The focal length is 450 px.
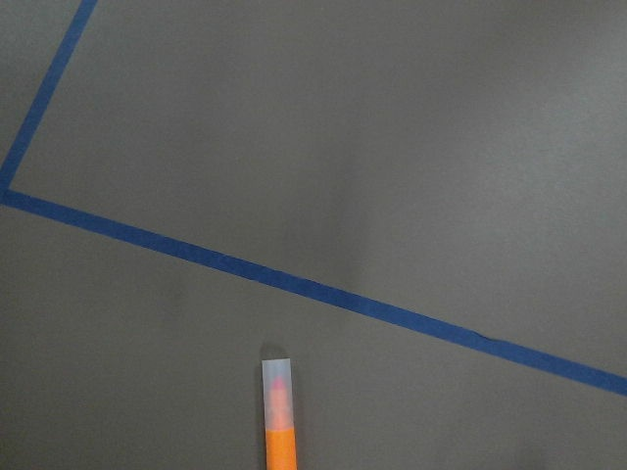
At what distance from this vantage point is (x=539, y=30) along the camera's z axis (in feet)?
1.01

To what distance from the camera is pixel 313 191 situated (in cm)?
28.1

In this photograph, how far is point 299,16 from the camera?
30.9 centimetres

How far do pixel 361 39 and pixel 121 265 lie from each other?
0.21 m

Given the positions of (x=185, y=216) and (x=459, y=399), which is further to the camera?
(x=185, y=216)

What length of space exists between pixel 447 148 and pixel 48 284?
25.6cm

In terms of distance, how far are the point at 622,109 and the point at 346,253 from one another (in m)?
0.21

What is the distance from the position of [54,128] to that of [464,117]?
0.861ft

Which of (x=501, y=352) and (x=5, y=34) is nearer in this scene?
(x=501, y=352)

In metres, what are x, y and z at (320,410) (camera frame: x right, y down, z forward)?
(0.004, 0.097, 0.253)

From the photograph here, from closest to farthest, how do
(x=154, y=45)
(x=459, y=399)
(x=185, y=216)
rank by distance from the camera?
1. (x=459, y=399)
2. (x=185, y=216)
3. (x=154, y=45)

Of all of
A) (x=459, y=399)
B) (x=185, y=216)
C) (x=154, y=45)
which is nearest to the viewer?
(x=459, y=399)

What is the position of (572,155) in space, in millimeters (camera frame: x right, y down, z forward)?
(165, -52, 289)

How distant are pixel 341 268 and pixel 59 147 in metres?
0.19

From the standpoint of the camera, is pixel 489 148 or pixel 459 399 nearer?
pixel 459 399

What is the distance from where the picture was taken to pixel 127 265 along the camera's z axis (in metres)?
0.27

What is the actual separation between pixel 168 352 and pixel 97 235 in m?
0.08

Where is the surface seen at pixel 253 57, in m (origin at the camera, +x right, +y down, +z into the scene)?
(-0.040, -0.119, 0.301)

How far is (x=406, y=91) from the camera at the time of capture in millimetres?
297

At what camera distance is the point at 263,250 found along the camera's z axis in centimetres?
27.3

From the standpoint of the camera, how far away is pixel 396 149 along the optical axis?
0.946 feet

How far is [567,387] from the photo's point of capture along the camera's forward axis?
0.26m

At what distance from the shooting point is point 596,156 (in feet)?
0.95
